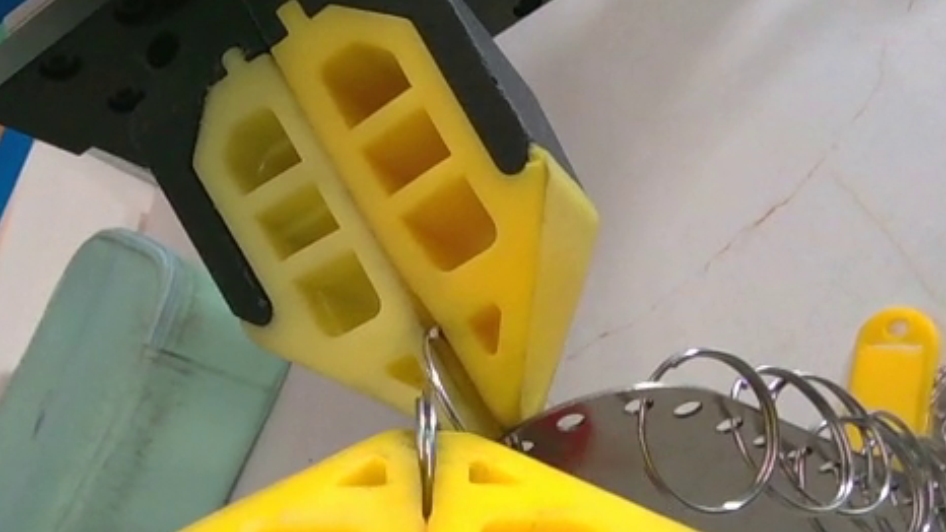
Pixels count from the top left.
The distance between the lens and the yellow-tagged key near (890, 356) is 21.3 centimetres.
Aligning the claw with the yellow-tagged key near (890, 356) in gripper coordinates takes 12.5 centimetres right and 6.3 centimetres down.
